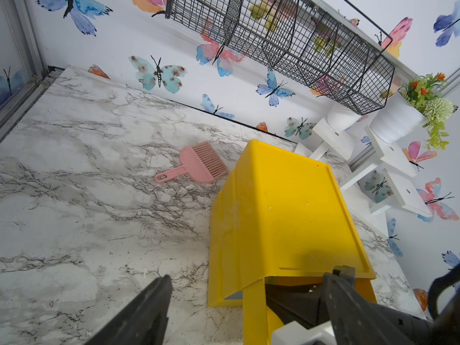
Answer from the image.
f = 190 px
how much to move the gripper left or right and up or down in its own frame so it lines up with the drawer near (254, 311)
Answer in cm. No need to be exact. right by 1 cm, down by 12 cm
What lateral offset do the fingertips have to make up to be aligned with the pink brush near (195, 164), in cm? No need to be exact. left by 14 cm
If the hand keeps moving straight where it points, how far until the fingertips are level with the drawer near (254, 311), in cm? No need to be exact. 6 cm
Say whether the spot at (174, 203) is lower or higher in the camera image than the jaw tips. higher
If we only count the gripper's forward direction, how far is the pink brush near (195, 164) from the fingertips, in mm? 405 mm
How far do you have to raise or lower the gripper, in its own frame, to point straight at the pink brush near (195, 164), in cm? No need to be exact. down by 12 cm
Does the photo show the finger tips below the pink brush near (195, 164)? yes
